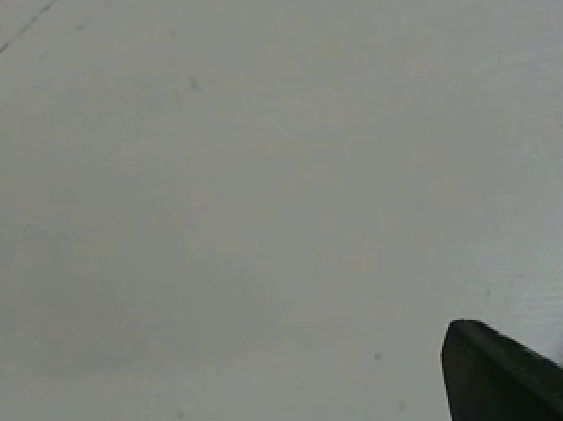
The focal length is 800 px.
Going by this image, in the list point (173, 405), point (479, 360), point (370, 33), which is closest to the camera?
point (479, 360)

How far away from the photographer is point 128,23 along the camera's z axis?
18.25 inches

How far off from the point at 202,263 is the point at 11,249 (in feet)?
0.358

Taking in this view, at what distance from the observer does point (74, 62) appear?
0.461 meters

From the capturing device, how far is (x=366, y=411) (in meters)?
0.366

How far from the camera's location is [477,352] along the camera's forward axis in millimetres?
131

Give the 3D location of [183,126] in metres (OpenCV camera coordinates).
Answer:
(-0.053, -0.045, 0.434)

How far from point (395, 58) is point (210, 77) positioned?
9.9cm

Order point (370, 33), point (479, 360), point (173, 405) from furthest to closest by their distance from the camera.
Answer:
point (370, 33) → point (173, 405) → point (479, 360)

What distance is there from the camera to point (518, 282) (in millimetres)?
375

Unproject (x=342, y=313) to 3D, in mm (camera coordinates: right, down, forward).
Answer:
(29, 49, 384)

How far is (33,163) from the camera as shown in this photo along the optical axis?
0.443 meters

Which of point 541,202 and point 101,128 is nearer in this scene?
point 541,202

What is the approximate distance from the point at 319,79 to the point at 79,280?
0.541 ft

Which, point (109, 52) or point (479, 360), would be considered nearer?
point (479, 360)

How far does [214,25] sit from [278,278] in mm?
152

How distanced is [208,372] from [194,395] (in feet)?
0.042

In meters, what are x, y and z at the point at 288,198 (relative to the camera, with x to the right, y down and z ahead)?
(0.003, -0.006, 0.409)

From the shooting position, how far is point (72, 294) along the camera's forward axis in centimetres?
41.2

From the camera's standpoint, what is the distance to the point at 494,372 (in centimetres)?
12.2

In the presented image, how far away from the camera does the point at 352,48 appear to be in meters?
0.432

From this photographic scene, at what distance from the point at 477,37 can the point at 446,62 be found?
0.067ft

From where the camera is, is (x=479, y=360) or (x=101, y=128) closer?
(x=479, y=360)
